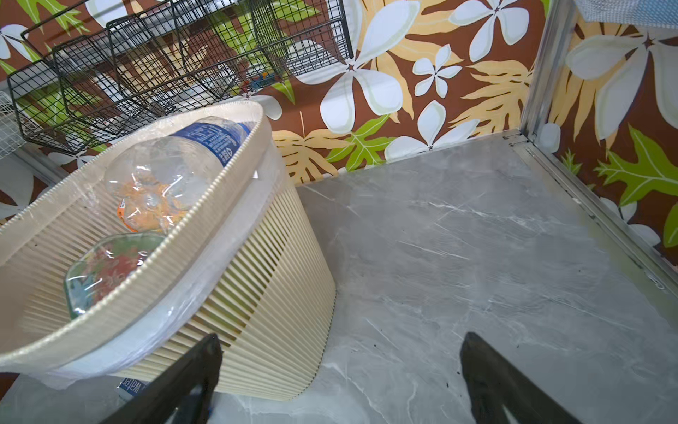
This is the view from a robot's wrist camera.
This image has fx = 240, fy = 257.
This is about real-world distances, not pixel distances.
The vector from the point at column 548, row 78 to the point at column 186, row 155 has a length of 25.7in.
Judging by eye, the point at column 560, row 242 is 14.3in from the camera.
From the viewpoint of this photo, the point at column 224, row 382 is 8.4in away.
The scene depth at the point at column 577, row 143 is 18.3in.
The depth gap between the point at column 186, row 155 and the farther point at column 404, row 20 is 10.9in.
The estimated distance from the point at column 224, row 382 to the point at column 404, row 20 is 22.3in.
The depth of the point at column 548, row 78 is 18.9in.
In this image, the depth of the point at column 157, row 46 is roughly 17.9in.
